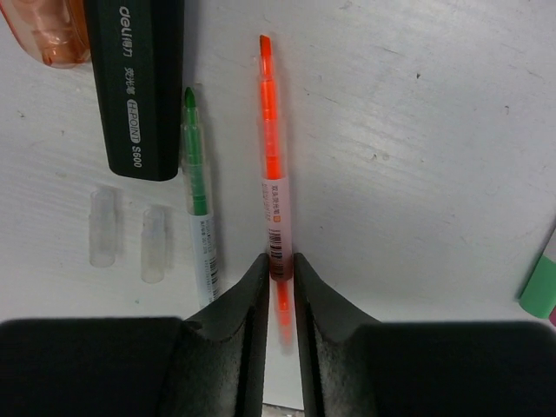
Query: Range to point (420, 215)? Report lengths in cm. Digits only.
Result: 13.8
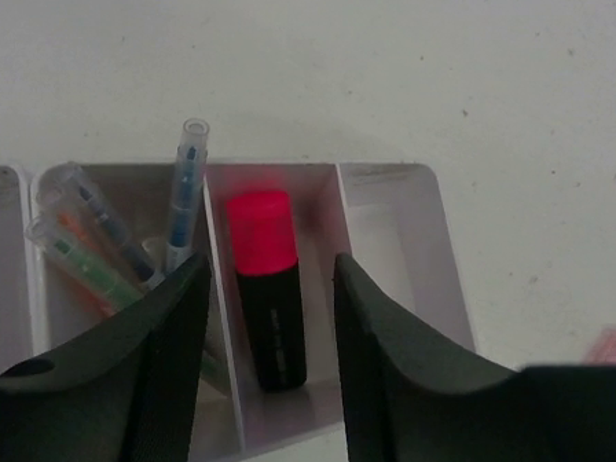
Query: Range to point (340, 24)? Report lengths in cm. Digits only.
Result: 31.7
